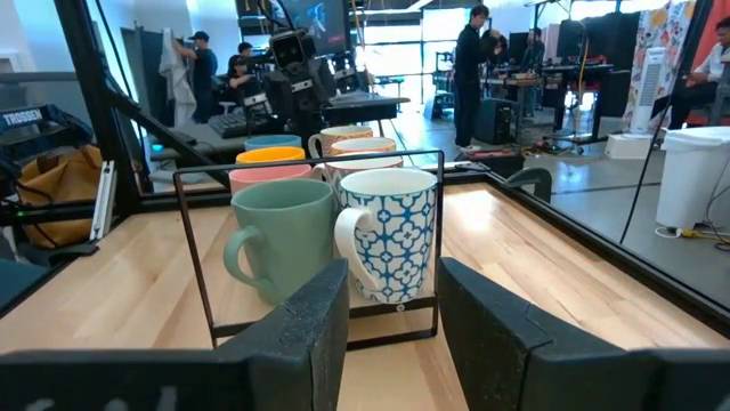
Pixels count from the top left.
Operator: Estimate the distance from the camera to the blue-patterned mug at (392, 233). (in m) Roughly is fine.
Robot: about 0.30 metres
